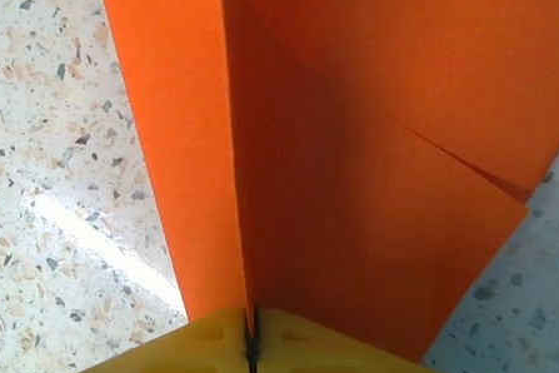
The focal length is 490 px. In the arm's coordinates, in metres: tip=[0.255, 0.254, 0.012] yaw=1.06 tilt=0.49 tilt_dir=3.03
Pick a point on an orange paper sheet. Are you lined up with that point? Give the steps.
Orange paper sheet: at (365, 38)
Going straight down, the gripper lands at: (257, 328)
Offset right in the picture ≈ 0.021 m
Offset up in the picture ≈ 0.055 m
Picture right, in the arm's axes = (cos(yaw), sin(yaw)) = (cos(1.06), sin(1.06)) = (0.489, 0.872)
Picture up, in the arm's axes = (-sin(yaw), cos(yaw)) = (-0.872, 0.489)
Move = offset right * picture right + offset up * picture up = 0.021 * (0.489, 0.872) + 0.055 * (-0.872, 0.489) = (-0.038, 0.045) m
New position = tip + move = (0.255, 0.254) + (-0.038, 0.045) = (0.217, 0.299) m
Length of the move = sqrt((-0.038)^2 + 0.045^2) = 0.059 m
Lined up (within 0.02 m)? 0.059 >= 0.02, so no
